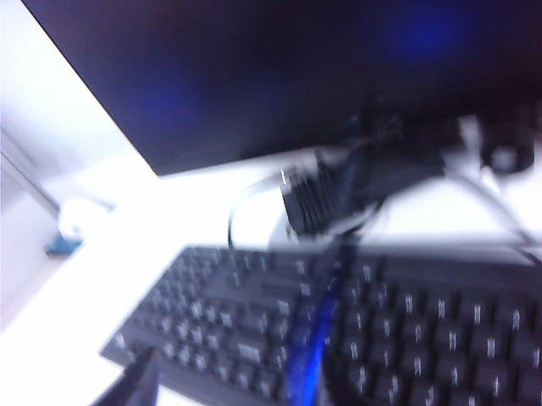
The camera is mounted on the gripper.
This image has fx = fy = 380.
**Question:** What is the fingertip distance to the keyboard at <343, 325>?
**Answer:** Approximately 17.5 cm

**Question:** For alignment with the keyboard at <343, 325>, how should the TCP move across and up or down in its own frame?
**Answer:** 5.1 cm to the right, 12.2 cm down

